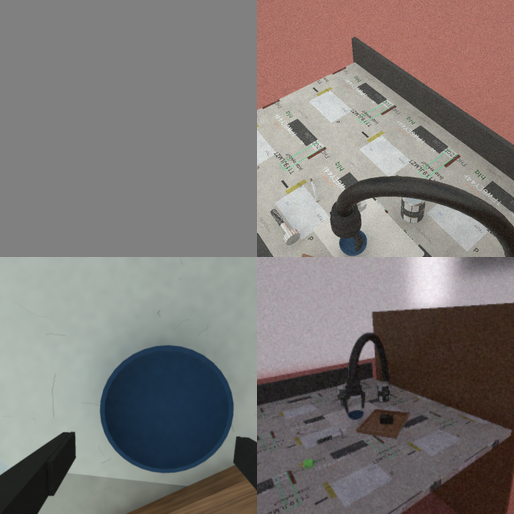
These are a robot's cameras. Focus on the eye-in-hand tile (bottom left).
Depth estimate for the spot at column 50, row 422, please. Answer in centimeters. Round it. 16
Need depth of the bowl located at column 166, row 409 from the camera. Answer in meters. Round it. 0.15
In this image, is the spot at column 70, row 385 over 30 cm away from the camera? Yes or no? no
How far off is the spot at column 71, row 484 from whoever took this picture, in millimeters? 170
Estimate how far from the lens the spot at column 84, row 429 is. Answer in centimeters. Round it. 16
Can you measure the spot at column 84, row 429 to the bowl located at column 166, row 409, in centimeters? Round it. 7
